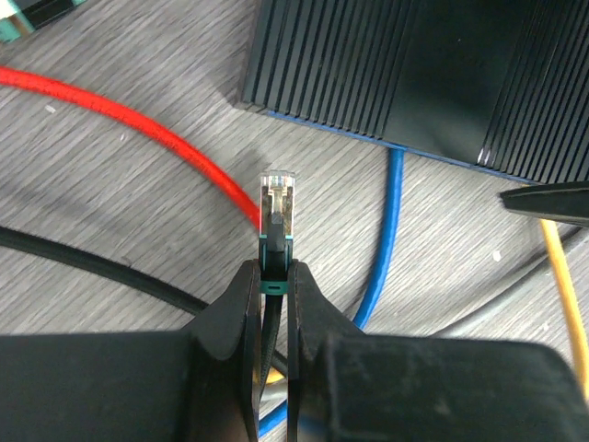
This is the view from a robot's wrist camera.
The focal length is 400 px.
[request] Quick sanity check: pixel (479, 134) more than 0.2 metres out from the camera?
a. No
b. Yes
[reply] a
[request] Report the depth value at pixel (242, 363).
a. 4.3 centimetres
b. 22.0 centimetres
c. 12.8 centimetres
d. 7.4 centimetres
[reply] d
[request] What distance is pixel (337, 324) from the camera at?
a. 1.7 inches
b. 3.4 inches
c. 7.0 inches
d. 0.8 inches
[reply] b
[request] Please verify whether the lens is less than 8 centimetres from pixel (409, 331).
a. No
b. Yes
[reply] a
